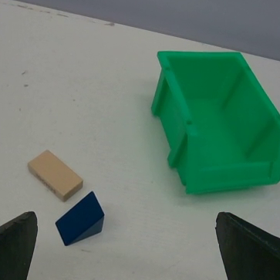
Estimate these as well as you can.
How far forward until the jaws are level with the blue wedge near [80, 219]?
Estimated 76 millimetres.
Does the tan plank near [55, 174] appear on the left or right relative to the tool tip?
Going by the photo, left.
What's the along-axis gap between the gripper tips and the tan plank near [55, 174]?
131 millimetres from the fingertips.
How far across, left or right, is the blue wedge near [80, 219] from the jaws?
49 millimetres left, approximately.
